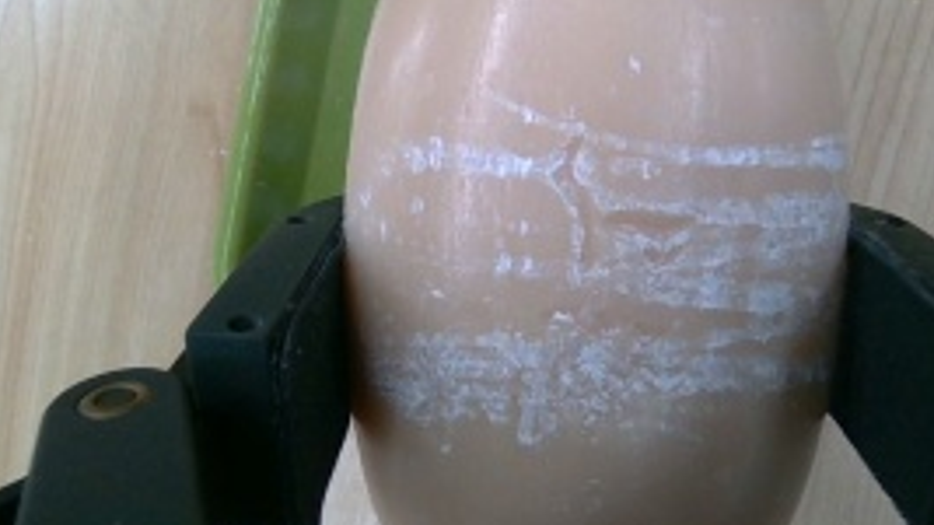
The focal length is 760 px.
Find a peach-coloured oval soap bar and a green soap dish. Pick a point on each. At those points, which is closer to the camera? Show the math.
Peach-coloured oval soap bar: pixel (599, 257), depth ≈ 7.0 cm
Green soap dish: pixel (292, 47), depth ≈ 16.4 cm
Depths: 7.0 < 16.4
Closer: peach-coloured oval soap bar
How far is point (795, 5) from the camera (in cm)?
7.5
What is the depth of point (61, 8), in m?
0.208
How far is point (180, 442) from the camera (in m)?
0.062
